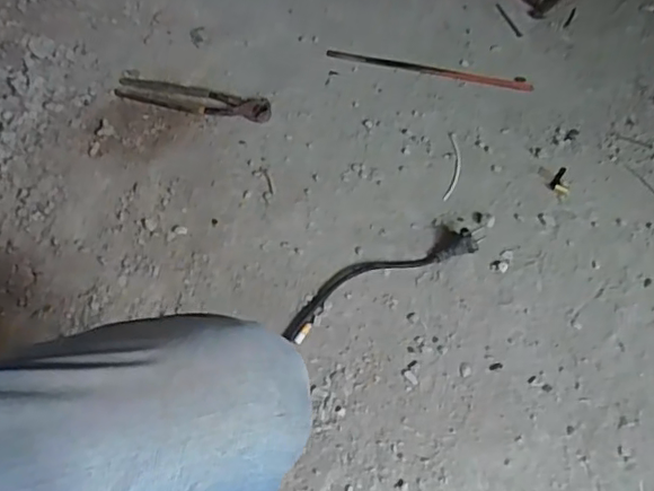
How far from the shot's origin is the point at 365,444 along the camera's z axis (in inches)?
27.82

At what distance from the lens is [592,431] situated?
71.0 centimetres

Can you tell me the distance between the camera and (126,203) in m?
0.855

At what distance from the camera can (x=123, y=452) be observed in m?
0.337

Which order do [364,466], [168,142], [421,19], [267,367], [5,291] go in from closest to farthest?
[267,367], [364,466], [5,291], [168,142], [421,19]

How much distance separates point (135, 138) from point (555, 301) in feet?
1.953

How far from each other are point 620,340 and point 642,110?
0.363 metres

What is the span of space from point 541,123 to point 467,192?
172 millimetres

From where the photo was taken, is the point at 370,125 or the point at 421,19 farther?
the point at 421,19

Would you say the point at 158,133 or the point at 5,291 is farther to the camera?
the point at 158,133

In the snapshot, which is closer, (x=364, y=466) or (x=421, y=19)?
(x=364, y=466)

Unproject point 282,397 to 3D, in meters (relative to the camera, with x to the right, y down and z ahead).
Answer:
(-0.025, 0.087, 0.369)

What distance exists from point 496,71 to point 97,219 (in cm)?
61.1

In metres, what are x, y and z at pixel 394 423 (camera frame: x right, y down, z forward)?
(0.074, 0.197, 0.716)

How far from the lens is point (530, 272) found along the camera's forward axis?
0.802m

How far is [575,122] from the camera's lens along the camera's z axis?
91.8 centimetres

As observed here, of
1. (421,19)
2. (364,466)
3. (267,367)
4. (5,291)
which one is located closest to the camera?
(267,367)

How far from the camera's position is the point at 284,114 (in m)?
0.912

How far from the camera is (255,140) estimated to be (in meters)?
0.892

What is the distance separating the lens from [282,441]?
37.1cm

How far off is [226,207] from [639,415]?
1.814 ft

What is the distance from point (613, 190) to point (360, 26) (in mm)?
448

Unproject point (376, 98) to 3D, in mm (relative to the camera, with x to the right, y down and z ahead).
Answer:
(71, -212, 939)
